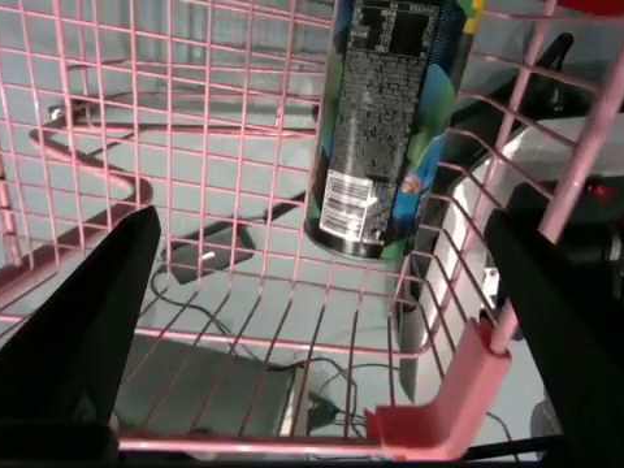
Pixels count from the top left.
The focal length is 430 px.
From the camera's point of view, is pixel (x=596, y=229) or pixel (x=330, y=364) farther away? pixel (x=330, y=364)
Pixel (x=489, y=367) nearer to the lens than pixel (x=368, y=401)? Answer yes or no. yes
Give the depth of pixel (x=466, y=373) relative to the camera. 20.7 centimetres
For the log: distance between pixel (x=466, y=373) and pixel (x=346, y=82)? 15.1 centimetres
What's the distance to pixel (x=346, y=82) from the camera position? 20.3 centimetres
How far away from the viewer does pixel (x=419, y=115) sit? 20.4 centimetres
Measure how far pixel (x=419, y=115) and pixel (x=596, y=229) are from each other. 67.1 centimetres
